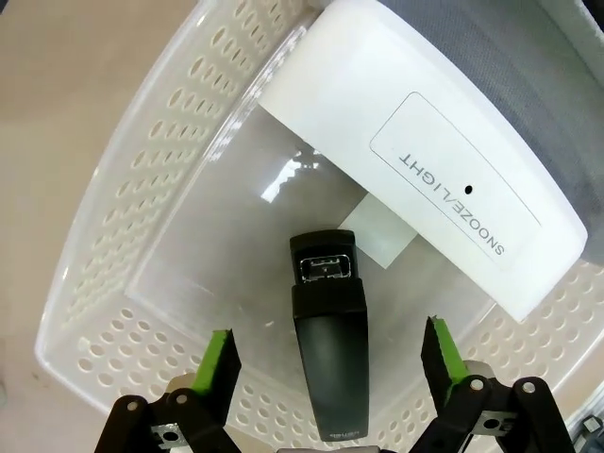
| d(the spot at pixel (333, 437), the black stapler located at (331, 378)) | 44 mm |
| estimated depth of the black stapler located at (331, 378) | 143 mm |
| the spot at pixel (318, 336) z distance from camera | 136 mm |
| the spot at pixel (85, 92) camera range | 155 mm |
